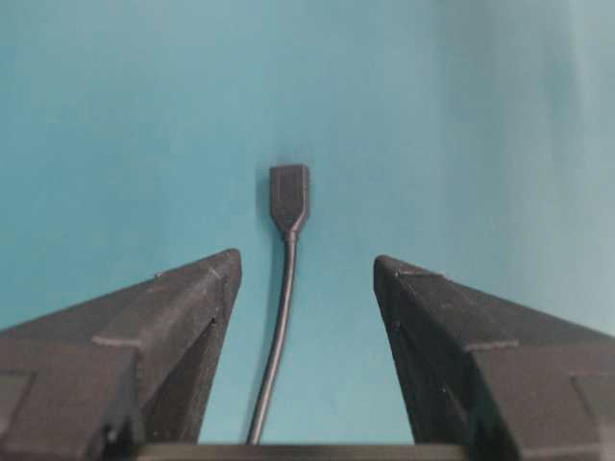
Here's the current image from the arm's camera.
Q1. The spot at (375, 64) is how far from the camera? Measure in m. Roughly is fine. Just the number.
A1. 0.29

Q2. The spot at (276, 130) is how far from the camera? Measure in m. Roughly is fine. Just the number.
A2. 0.28

Q3. The spot at (38, 114) is how far from the camera? Measure in m. Roughly is fine. Just the number.
A3. 0.28

Q4. The spot at (488, 219) is how far from the camera? Measure in m. Roughly is fine. Just the number.
A4. 0.27

Q5. The spot at (57, 335) is how far from the camera? Measure in m. Roughly is fine. Just the number.
A5. 0.08

